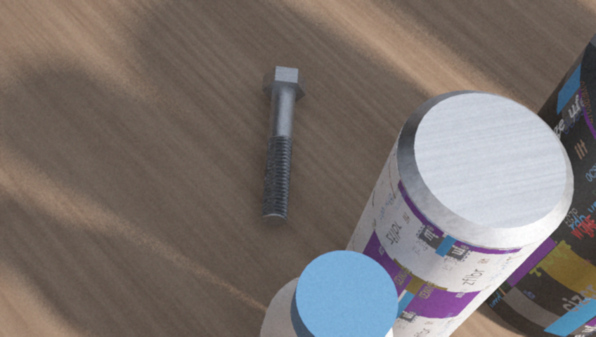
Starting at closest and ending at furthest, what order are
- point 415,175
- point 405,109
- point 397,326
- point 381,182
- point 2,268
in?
1. point 415,175
2. point 381,182
3. point 397,326
4. point 2,268
5. point 405,109

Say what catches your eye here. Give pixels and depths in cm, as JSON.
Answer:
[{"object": "bolt", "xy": [280, 140], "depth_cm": 35.4}]

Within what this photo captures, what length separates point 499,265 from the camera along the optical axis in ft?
0.730

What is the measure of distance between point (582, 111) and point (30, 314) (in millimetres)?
226

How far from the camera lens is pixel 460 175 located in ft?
0.707

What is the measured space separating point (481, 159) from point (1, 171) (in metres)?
0.224

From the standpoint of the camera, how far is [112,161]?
35.4 cm

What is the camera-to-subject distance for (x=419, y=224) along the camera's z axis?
0.714 feet

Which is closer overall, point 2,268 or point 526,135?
point 526,135

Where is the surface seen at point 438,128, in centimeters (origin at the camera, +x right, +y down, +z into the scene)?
(4.1, -1.2, 22.3)

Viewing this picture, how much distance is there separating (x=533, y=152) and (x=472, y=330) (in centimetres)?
13.7

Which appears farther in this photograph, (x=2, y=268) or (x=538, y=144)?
(x=2, y=268)

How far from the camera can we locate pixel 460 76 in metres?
0.406

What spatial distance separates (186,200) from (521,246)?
17.8 cm

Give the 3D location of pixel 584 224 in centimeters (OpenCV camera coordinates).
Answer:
(9.7, 1.9, 25.9)

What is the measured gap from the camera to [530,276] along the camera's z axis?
0.986ft

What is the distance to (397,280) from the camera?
24.9 centimetres

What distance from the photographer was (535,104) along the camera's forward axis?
403mm
